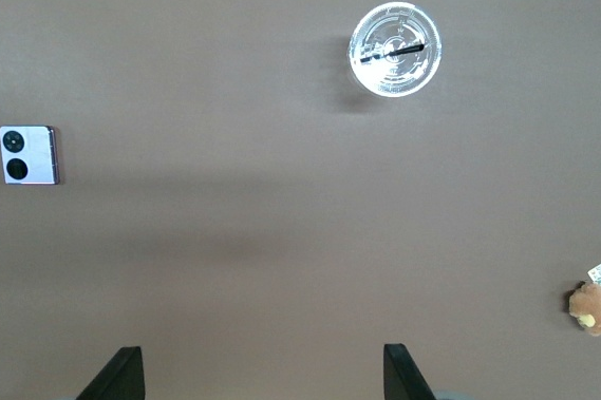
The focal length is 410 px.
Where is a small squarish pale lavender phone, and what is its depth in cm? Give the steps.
Location: (29, 146)
Edge pixels: (29, 126), (29, 184)
Size in the image = 184 − 126 = 58 px
Real size ≈ 8.5 cm
Depth = focal length × real size / size in the image = 410 × 8.5 / 58 = 60.1 cm
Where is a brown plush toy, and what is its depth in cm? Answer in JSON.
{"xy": [597, 311], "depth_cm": 59.0}
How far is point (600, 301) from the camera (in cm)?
58.9
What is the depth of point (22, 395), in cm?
68.9
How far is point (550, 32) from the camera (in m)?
0.549
